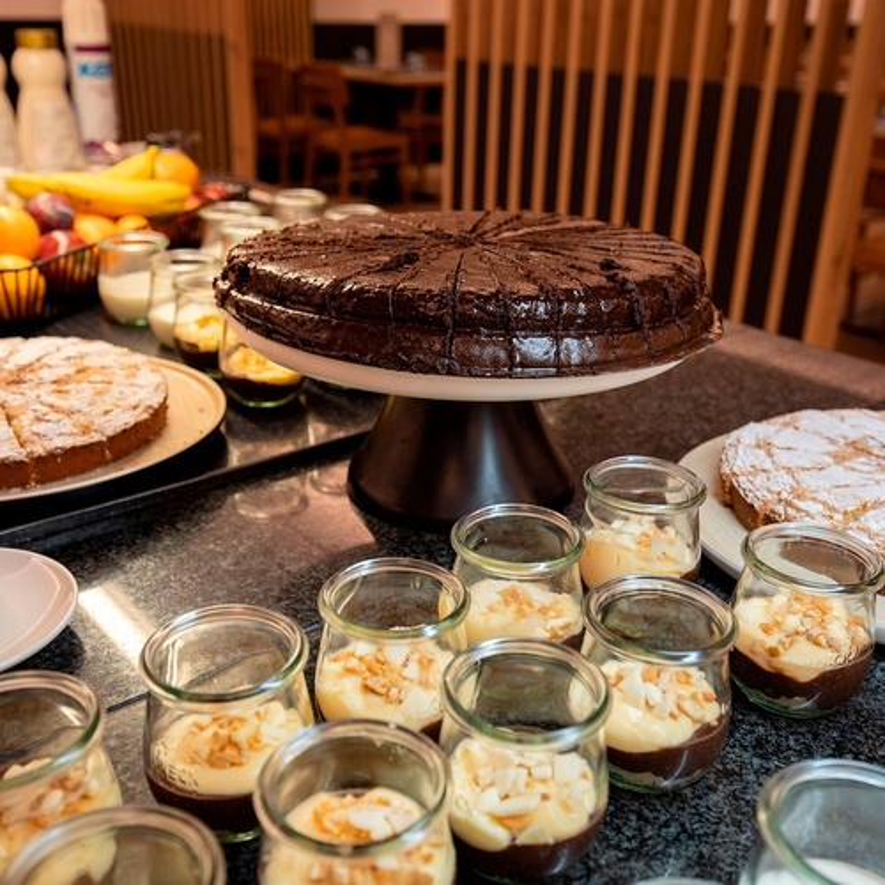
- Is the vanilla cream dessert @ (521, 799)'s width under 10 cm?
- Yep.
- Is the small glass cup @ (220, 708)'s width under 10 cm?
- Yep.
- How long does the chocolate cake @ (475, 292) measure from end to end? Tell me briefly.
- Around 26.4 cm, longest side.
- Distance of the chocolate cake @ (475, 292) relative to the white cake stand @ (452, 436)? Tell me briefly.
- I get 10.8 cm.
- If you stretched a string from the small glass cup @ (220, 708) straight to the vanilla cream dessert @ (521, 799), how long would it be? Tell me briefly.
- Approximately 13.1 cm.
